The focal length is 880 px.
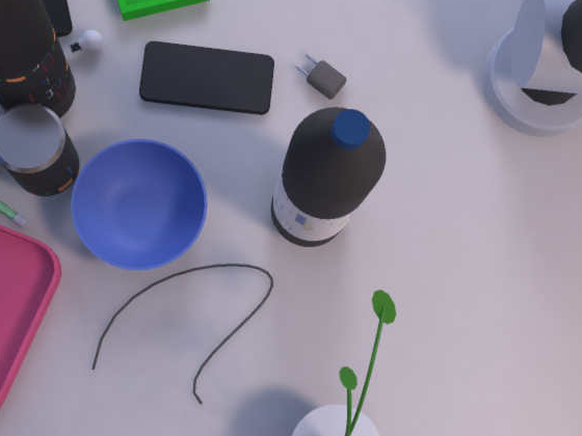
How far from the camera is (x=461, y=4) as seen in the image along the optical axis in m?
1.085

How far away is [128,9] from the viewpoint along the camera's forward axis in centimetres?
101.9

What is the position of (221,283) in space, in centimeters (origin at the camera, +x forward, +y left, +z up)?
(98.5, 7.8, -7.4)

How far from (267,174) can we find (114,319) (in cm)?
23.8

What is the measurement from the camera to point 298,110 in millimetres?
1036

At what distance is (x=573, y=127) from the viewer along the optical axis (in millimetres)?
1038

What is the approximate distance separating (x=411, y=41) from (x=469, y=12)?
0.084 m

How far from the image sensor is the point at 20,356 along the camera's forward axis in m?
0.927

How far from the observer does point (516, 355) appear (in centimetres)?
99.9

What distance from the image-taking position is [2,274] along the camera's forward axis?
96.2 centimetres

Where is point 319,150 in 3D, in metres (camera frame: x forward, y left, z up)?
(0.744, -0.024, 0.058)

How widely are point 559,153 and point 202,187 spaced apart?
43.5 cm

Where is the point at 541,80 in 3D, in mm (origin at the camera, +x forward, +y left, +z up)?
(930, -266, 146)

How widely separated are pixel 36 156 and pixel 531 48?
0.527 metres

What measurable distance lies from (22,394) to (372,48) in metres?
0.567

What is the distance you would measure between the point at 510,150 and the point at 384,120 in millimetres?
157

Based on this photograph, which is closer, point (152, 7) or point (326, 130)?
point (326, 130)

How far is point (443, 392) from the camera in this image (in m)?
0.983

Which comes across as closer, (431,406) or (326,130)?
(326,130)

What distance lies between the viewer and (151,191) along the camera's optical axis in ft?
3.267
